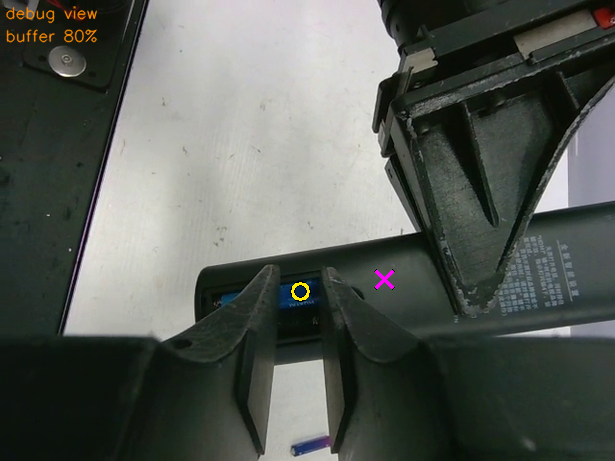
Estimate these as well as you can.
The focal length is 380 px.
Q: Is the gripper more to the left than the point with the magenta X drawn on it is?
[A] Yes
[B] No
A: [A]
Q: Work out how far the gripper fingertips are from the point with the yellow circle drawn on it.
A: 6 millimetres
